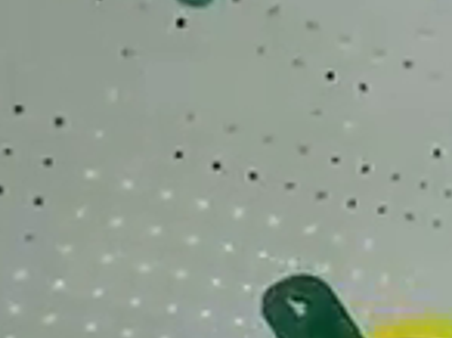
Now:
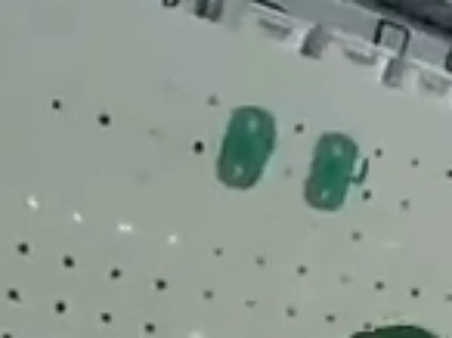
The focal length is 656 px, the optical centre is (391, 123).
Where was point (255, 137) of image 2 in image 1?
out of view
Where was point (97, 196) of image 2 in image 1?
out of view
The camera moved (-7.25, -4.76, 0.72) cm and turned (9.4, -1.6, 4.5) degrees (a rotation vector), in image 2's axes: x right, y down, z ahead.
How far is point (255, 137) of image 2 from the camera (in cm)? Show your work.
Same point in image 1: out of view, so can't triangulate
Depth ≈ 35.0 cm
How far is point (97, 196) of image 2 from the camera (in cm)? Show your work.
Same point in image 1: out of view, so can't triangulate
Depth ≈ 31.4 cm
